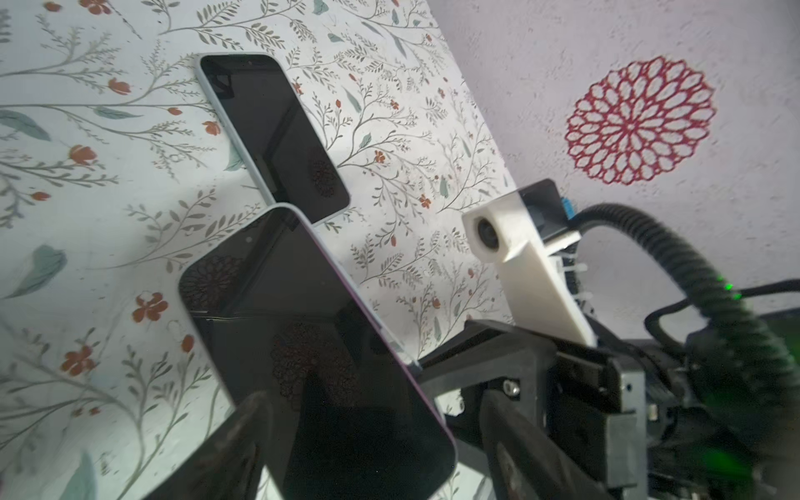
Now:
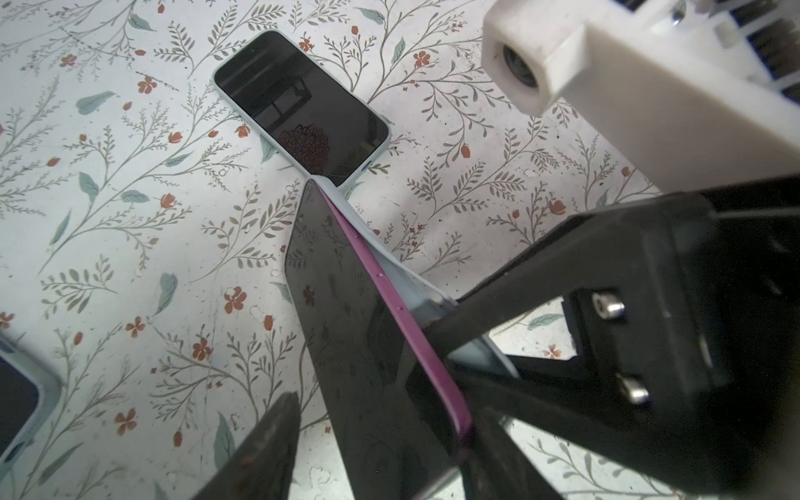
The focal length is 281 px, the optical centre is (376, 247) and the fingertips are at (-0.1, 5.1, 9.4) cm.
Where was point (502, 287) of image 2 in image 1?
[461, 364]
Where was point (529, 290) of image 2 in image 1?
[477, 370]
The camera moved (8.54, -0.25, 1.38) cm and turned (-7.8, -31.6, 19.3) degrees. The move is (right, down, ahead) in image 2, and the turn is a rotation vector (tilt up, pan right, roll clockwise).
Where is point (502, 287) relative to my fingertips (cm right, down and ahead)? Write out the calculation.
Match in image 1: (461, 364)
Lens distortion: small
With the camera's turn undone = (461, 364) rotated by (7.8, 31.6, -19.3) degrees = (729, 283)
Shift in x = 729 - 502 = 227 px
Pixels from centre = 729 - 376 = 353 px
Depth = (focal length * move right - pixels from centre * move ahead) / shift = (281 * 8.54 - 353 * 1.38) / 227 = (2399.74 - 487.14) / 227 = 1912.6 / 227 = 8.4 cm
Right of the camera = (x - centre x) * depth / focal length = (502 - 376) * 8.4 / 281 = 3.8 cm
Down from the camera = (y - centre y) * depth / focal length = (287 - 247) * 8.4 / 281 = 1.2 cm
From the fingertips = (right, down, depth) - fingertips = (3.8, 1.2, 8.4) - (-0.1, 5.1, 9.4) = (3.9, -3.9, -1.0) cm
Between the fingers? no
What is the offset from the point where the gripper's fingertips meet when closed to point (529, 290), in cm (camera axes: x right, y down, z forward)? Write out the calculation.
Match in image 1: (477, 370)
Lens distortion: small
With the camera's turn undone = (477, 370) rotated by (7.8, 31.6, -19.3) degrees = (767, 287)
Shift in x = 767 - 529 = 238 px
Pixels from centre = 767 - 376 = 391 px
Depth = (focal length * move right - pixels from centre * move ahead) / shift = (281 * 8.54 - 391 * 1.38) / 238 = (2399.74 - 539.58) / 238 = 1860.16 / 238 = 7.8 cm
Right of the camera = (x - centre x) * depth / focal length = (529 - 376) * 7.8 / 281 = 4.2 cm
Down from the camera = (y - centre y) * depth / focal length = (290 - 247) * 7.8 / 281 = 1.2 cm
From the fingertips = (right, down, depth) - fingertips = (4.2, 1.2, 7.8) - (-0.1, 5.1, 9.4) = (4.3, -3.9, -1.6) cm
Between the fingers? no
